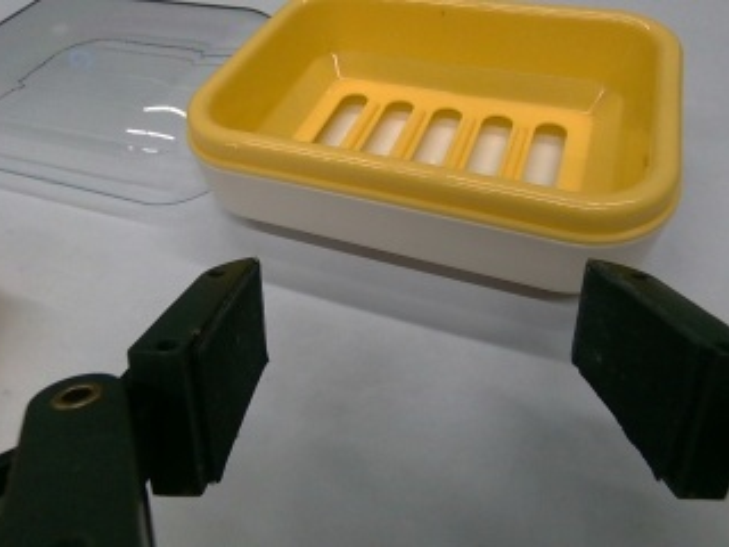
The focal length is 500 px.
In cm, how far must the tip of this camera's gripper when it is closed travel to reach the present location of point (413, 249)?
2.3

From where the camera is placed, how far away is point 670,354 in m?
0.069

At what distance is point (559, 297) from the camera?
132 millimetres

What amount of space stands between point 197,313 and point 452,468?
0.066 metres

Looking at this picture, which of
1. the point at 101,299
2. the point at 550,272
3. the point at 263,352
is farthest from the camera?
the point at 101,299

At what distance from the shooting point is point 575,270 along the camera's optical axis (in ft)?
0.378

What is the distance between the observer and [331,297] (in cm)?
13.9

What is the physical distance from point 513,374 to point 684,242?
0.068m

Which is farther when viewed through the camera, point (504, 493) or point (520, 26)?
point (520, 26)

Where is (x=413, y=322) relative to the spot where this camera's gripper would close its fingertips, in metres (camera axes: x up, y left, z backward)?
(-0.007, -0.001, -0.020)

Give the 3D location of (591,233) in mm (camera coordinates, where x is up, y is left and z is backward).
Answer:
(9, -49, -106)

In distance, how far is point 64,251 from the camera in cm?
16.1

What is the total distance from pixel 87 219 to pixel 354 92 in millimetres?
103

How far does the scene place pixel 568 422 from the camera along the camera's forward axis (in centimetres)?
11.2

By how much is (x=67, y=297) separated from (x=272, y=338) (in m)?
0.067

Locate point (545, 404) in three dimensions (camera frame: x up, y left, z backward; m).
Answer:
(-0.031, -0.042, -0.115)

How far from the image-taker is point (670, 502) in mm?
99

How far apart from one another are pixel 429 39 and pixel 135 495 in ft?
0.546

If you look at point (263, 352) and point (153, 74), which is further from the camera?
point (153, 74)

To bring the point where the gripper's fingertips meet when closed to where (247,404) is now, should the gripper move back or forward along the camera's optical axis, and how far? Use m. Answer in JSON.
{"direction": "back", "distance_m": 0.026}

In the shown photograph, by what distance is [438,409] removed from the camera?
0.383ft

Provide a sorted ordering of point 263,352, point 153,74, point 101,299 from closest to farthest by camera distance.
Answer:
point 263,352 < point 101,299 < point 153,74

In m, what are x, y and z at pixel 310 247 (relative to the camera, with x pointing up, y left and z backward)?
(0.008, 0.016, -0.151)

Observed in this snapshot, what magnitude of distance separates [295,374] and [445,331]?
0.040 m

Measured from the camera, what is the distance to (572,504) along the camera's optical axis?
0.101m

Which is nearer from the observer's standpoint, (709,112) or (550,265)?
(550,265)

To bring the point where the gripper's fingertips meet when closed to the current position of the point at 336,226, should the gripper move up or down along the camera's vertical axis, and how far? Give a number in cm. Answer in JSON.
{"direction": "up", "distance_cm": 1.9}
